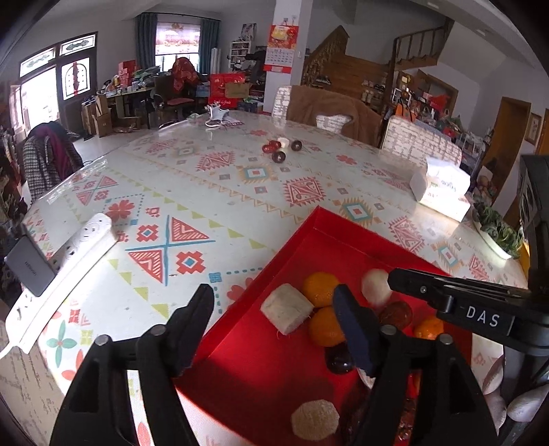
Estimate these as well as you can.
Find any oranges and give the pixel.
(321, 288)
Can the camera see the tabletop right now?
Yes
